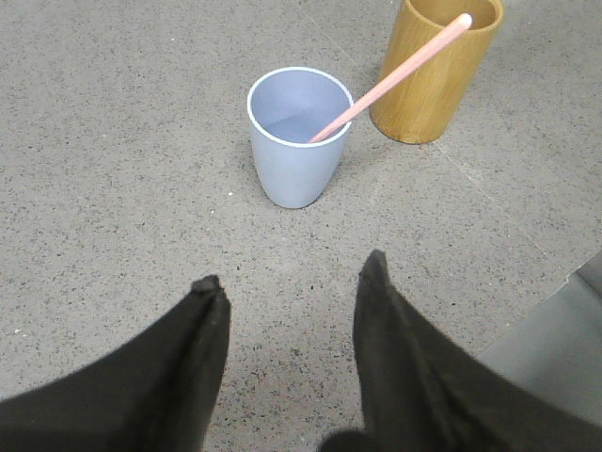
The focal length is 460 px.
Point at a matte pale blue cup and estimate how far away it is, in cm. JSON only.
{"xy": [293, 103], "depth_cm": 37.9}
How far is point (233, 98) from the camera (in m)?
0.480
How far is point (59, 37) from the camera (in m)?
0.508
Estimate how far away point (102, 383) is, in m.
0.070
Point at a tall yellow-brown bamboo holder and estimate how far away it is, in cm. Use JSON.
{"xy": [415, 113], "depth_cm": 42.8}
